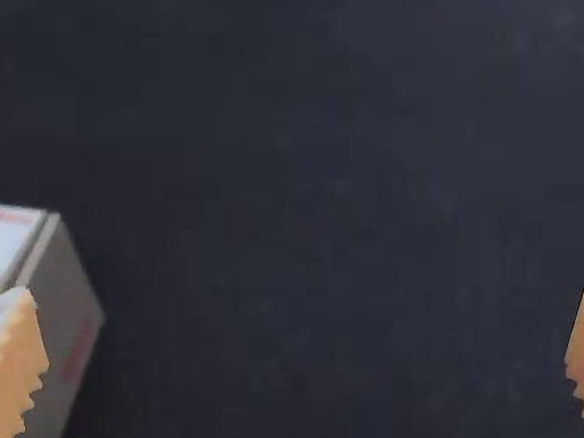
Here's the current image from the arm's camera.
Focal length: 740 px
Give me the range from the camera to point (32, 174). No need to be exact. about 20 inches
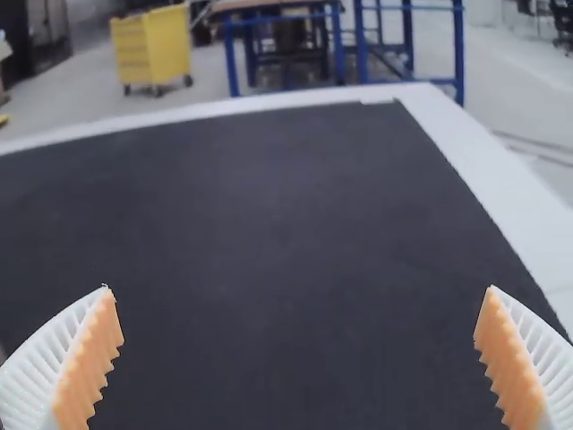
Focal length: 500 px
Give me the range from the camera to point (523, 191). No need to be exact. about 23 inches
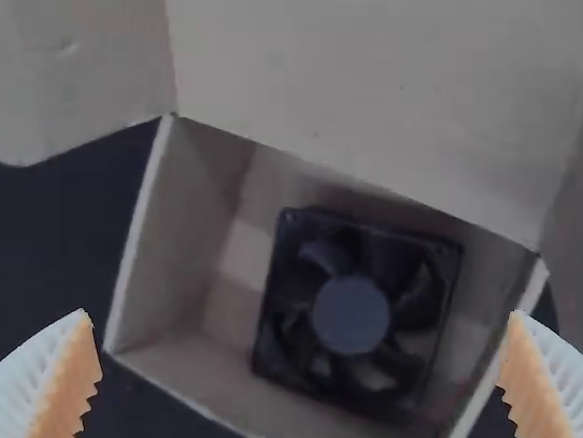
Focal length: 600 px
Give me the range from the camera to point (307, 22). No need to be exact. about 7 inches
